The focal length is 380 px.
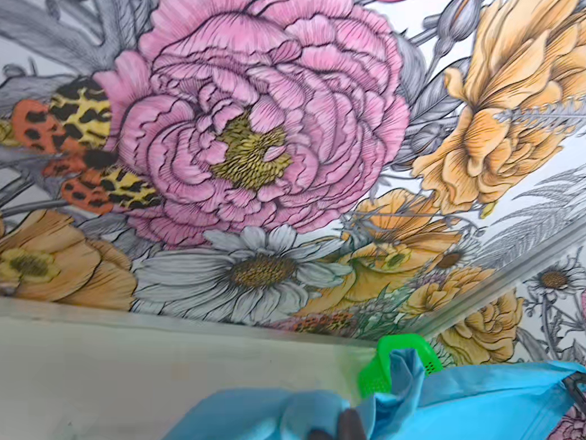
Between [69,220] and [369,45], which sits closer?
[369,45]

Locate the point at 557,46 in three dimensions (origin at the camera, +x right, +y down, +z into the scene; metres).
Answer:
(0.316, -0.193, 0.416)

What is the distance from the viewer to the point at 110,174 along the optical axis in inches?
16.14

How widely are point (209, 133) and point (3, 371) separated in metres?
0.320

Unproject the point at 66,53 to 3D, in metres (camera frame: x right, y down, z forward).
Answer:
(-0.173, -0.121, 0.317)

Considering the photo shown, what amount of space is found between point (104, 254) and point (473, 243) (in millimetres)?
633

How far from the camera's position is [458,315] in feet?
3.015

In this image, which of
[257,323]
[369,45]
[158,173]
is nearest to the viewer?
[369,45]

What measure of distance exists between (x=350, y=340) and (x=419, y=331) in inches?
7.93

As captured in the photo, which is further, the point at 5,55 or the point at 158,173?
the point at 158,173

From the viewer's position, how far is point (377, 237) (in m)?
0.621

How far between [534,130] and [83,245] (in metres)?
0.615

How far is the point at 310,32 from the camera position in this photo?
346 millimetres

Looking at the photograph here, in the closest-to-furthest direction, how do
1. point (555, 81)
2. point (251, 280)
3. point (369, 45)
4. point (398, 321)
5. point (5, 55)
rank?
point (5, 55)
point (369, 45)
point (555, 81)
point (251, 280)
point (398, 321)

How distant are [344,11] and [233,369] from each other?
0.512 meters

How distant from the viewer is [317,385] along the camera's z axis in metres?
0.727

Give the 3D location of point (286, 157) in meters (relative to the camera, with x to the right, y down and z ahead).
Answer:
(-0.006, -0.068, 0.449)

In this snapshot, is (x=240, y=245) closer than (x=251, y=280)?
Yes

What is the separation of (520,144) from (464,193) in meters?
0.106

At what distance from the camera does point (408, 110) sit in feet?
1.437

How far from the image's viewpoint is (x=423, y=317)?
0.951 m

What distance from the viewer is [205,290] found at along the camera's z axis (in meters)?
0.603

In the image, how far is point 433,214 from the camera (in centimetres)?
61.5
